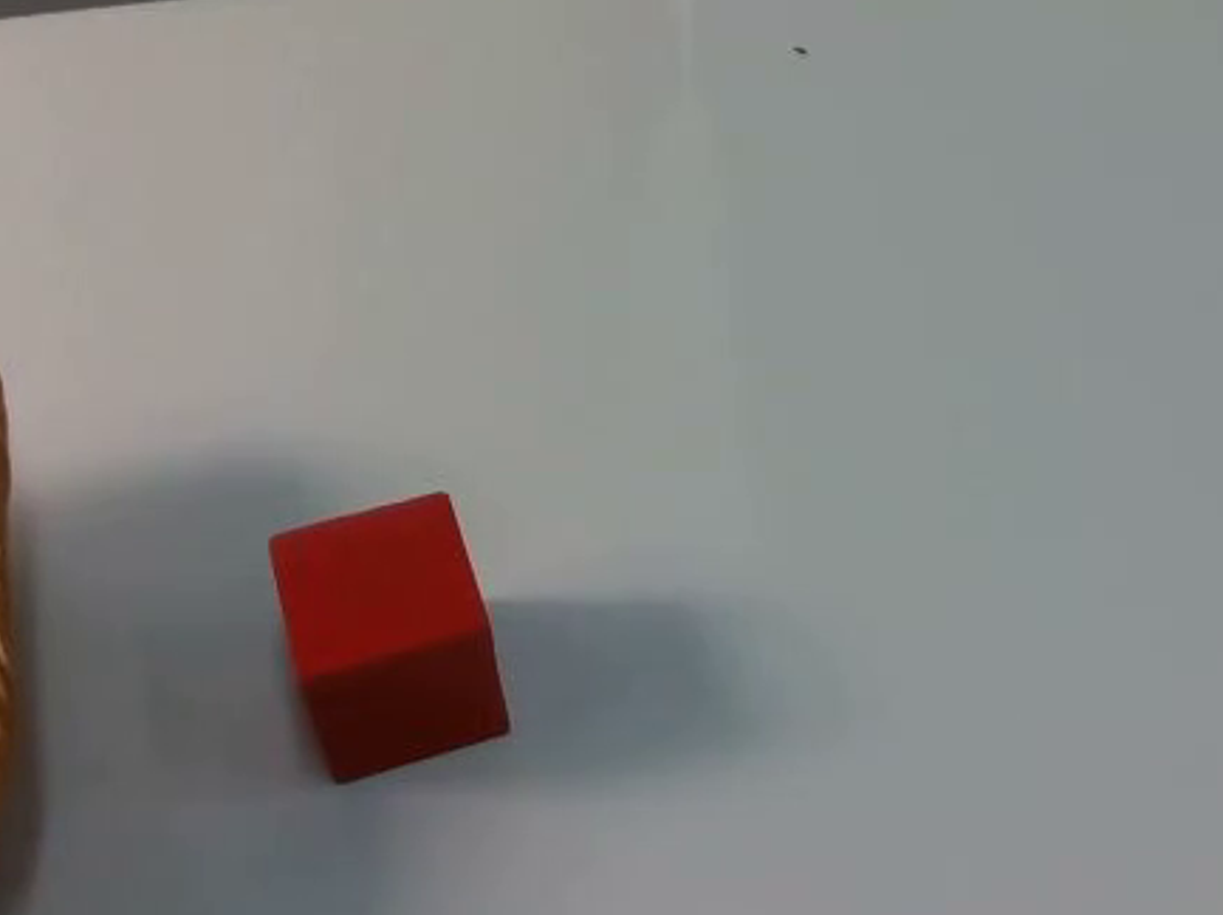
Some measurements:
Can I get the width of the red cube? 48 mm
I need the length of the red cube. 68 mm
